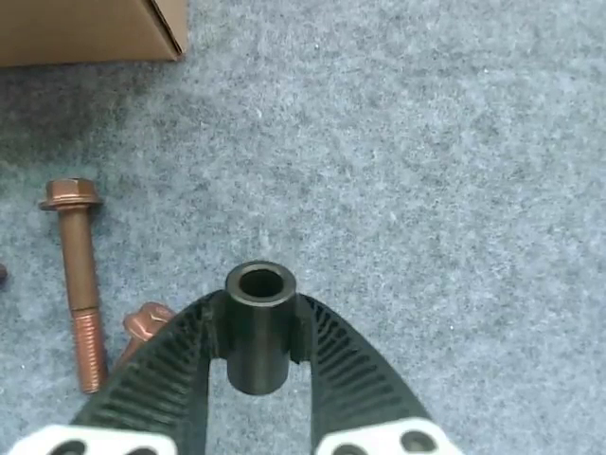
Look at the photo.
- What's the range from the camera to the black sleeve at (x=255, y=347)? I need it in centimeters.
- 11.2 cm
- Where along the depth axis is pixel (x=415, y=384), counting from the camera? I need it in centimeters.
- 15.2 cm
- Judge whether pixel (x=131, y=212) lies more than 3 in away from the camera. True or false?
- true
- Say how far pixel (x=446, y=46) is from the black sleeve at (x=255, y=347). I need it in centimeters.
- 12.8 cm
